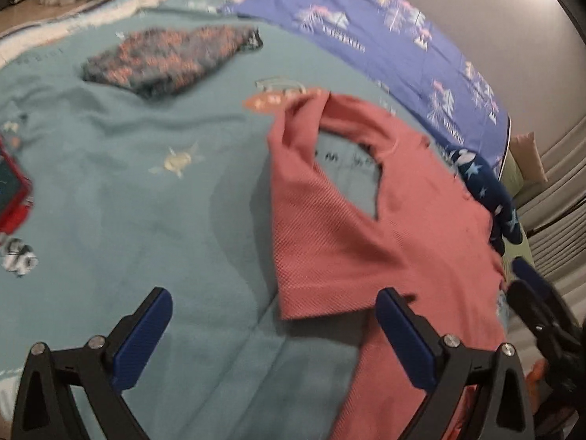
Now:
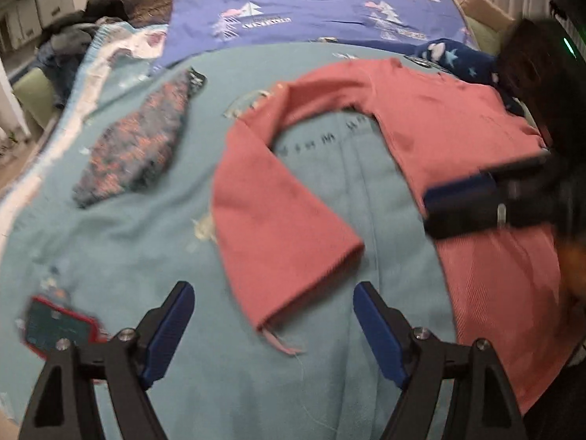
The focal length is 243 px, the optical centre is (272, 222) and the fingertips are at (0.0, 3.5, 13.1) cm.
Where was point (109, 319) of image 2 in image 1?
[41, 190]
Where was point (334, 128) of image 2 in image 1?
[342, 152]
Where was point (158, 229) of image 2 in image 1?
[135, 138]
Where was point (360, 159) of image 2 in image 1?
[348, 189]
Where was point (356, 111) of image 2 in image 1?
[369, 153]
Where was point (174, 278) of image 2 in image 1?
[122, 189]
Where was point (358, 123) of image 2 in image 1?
[364, 163]
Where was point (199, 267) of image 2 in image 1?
[151, 192]
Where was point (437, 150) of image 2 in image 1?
[416, 228]
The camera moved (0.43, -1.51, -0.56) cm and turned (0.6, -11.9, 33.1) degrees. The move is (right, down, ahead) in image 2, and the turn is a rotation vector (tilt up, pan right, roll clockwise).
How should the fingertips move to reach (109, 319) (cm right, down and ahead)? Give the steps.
Same point in image 1: (41, 190)
Lens distortion: too large to triangulate
Estimated depth ≈ 20.5 cm
Right of the camera ≈ -17.8 cm
Down from the camera ≈ 10.6 cm
Offset = (right, down, depth) - fingertips = (-17.8, 10.6, 20.5) - (0.0, 3.5, 13.1) = (-17.8, 7.1, 7.4) cm
Between the fingers? no
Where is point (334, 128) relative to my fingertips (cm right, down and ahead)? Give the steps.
Same point in image 1: (342, 152)
Lens distortion: too large to triangulate
Estimated depth ≈ 22.5 cm
Right of the camera ≈ 6.2 cm
Down from the camera ≈ -9.5 cm
Offset = (right, down, depth) - fingertips = (6.2, -9.5, 22.5) - (0.0, 3.5, 13.1) = (6.2, -13.0, 9.4) cm
Between the fingers? no
